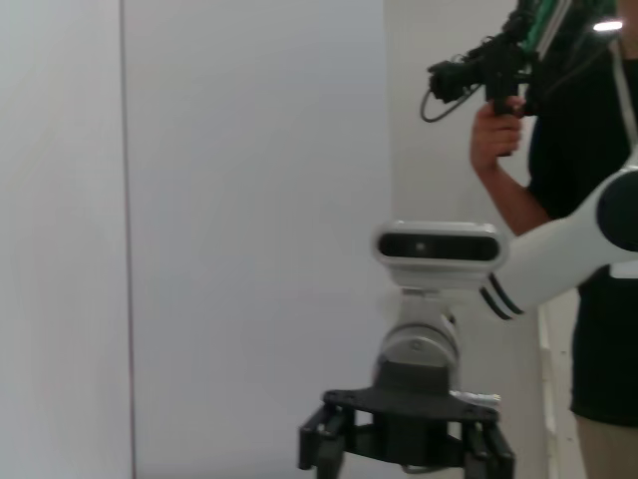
(1) Which is farther away in this picture, pixel (x=252, y=272) or pixel (x=514, y=400)?
Solution: pixel (x=514, y=400)
(2) Compute the norm of the vector from pixel (x=223, y=99) to pixel (x=383, y=285). Report lengths in millimetres. A rough figure will do.
Solution: 333
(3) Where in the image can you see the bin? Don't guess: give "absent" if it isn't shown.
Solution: absent
(4) Find the person. Give the pixel, then the depth in millimetres. Don't guess: give "absent" if it isn't shown.
Solution: (x=560, y=165), 948 millimetres
